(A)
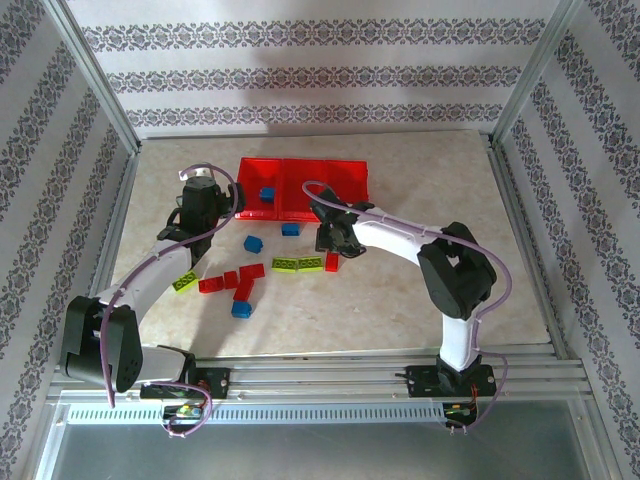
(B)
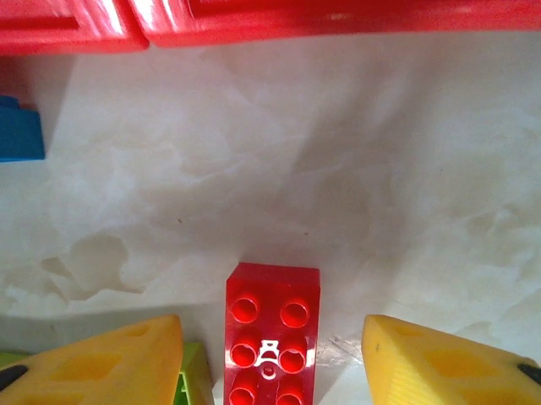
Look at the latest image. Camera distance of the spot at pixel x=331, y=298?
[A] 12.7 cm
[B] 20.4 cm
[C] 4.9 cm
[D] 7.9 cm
[A]
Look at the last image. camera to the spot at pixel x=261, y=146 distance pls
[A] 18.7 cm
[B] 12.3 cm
[B]
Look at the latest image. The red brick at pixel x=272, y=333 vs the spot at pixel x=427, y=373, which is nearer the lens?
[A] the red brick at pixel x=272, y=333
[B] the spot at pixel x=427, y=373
[B]
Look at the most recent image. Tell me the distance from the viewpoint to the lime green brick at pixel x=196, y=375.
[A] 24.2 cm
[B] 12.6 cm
[B]
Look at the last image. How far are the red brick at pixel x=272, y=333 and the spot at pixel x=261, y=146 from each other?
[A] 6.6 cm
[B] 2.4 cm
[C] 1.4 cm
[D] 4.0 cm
[A]
